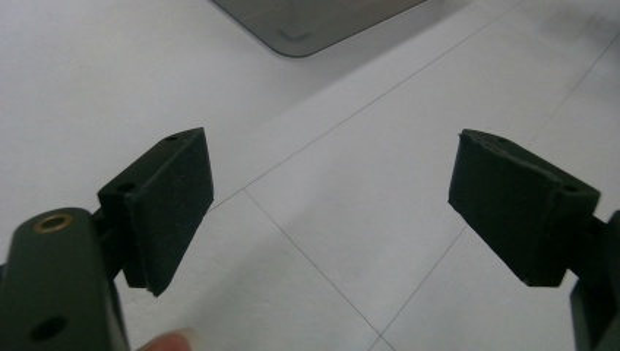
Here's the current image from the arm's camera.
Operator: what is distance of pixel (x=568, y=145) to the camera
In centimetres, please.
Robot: Approx. 22.2 cm.
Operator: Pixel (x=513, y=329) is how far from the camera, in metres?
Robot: Approx. 0.143 m.
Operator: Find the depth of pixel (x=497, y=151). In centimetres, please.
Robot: Approx. 8.3 cm.
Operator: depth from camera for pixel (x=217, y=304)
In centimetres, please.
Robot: Approx. 13.0 cm.
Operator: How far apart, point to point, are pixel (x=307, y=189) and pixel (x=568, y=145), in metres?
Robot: Approx. 0.193 m.
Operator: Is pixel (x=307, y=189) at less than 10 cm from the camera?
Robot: No.
